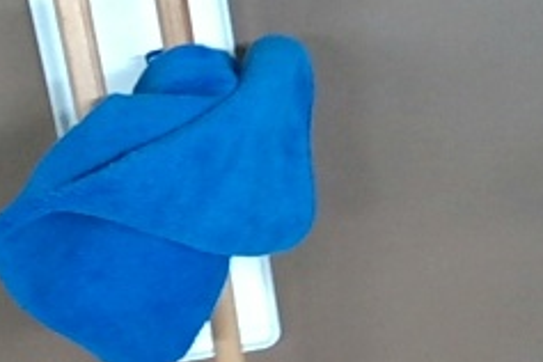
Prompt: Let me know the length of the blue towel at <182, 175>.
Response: Roughly 18 cm.

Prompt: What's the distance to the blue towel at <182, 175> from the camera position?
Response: Roughly 34 cm.

